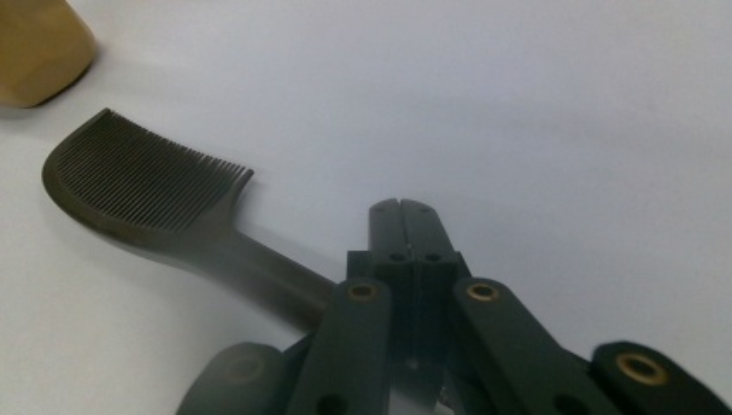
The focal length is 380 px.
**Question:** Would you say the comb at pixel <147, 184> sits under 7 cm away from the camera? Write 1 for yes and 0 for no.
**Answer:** 0

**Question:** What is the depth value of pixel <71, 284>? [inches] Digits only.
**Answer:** 5.9

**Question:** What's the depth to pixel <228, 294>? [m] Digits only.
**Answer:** 0.140

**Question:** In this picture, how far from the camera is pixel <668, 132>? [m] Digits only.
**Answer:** 0.152

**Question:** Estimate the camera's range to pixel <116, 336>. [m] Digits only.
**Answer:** 0.137

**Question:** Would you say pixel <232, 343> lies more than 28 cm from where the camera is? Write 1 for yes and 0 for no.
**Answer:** 0

